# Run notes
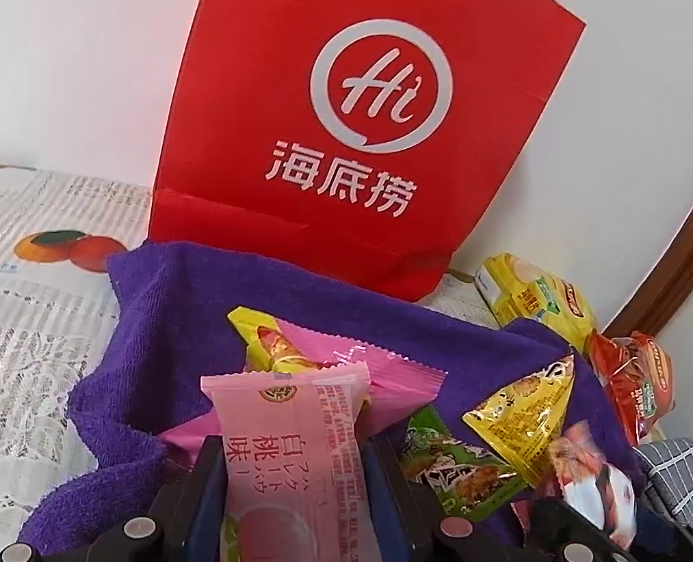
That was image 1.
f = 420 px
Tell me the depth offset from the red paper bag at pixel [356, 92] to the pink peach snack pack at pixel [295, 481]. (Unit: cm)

-12.0

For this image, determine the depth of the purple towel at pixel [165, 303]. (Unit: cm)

18.5

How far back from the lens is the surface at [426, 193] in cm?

27.3

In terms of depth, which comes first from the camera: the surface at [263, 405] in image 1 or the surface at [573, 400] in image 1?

surface at [263, 405] in image 1

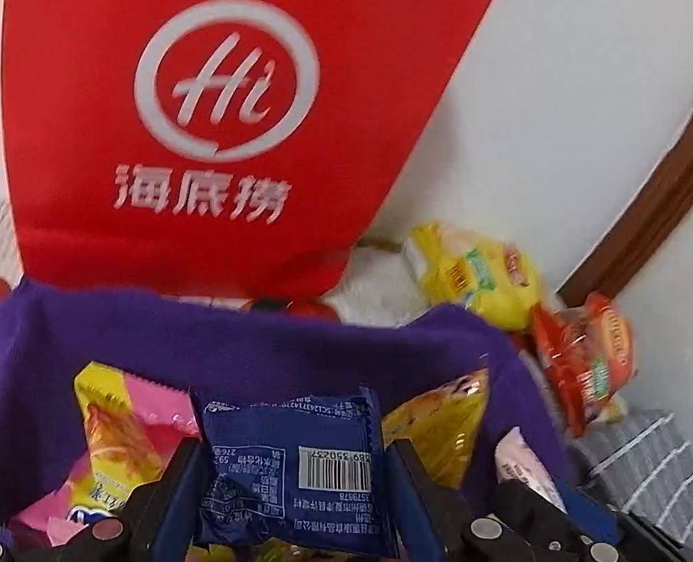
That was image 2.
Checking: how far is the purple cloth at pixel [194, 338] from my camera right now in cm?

21.9

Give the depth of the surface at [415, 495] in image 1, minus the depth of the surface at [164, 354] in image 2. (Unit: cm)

-12.6

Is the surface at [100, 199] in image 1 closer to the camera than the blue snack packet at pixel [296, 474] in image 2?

No

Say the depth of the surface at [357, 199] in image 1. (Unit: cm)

26.8

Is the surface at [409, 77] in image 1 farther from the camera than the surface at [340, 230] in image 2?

No

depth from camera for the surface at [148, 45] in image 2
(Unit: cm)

14.7

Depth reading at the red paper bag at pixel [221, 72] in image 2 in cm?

16.8

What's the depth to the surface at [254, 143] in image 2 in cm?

20.1

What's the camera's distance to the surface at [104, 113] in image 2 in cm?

16.3

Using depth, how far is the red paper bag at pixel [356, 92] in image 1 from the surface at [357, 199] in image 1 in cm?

7.1

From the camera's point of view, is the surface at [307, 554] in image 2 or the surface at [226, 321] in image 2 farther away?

surface at [226, 321] in image 2

